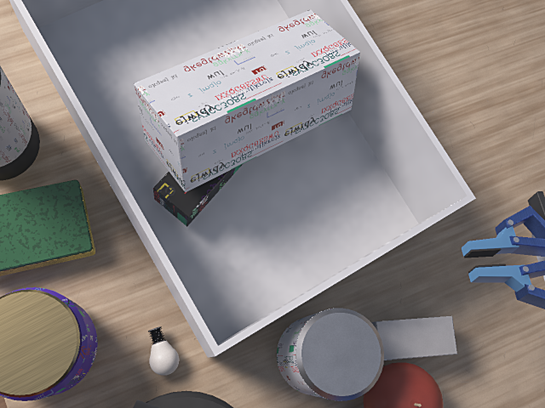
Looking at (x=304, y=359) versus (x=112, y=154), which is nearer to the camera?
(x=304, y=359)

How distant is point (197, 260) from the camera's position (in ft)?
2.083

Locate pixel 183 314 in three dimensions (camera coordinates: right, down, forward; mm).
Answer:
(-84, 104, 616)

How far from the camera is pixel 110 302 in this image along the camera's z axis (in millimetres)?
617

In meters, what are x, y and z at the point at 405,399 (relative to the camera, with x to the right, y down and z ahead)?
(0.116, 0.172, 0.570)

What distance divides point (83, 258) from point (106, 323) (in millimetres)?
66

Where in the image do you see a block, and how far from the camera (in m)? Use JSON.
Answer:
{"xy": [417, 337], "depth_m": 0.605}

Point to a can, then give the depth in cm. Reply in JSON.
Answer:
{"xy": [331, 354], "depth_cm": 52.5}

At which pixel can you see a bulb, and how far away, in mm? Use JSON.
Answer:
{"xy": [162, 354], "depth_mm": 588}

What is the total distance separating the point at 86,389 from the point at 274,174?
273 millimetres

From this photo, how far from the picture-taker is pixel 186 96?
20.98 inches

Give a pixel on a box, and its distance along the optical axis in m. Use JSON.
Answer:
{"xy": [246, 98], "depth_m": 0.533}

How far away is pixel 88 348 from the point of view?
0.539 metres

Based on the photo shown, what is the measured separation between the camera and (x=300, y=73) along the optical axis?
55.2 centimetres

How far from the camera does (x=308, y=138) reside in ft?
2.236

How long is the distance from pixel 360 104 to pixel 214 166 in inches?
7.30

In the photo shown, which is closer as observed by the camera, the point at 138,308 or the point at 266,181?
the point at 138,308

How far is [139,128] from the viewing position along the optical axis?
0.658 m

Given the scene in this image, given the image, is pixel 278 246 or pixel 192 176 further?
pixel 278 246

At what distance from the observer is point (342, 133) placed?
27.12 inches

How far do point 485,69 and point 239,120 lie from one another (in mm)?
344
